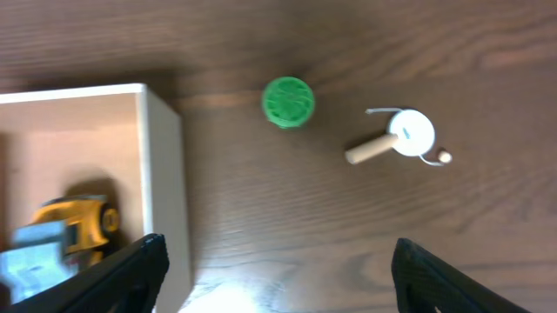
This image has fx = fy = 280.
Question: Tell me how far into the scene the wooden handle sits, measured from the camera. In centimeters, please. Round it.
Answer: 30 cm.

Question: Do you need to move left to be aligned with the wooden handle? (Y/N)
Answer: N.

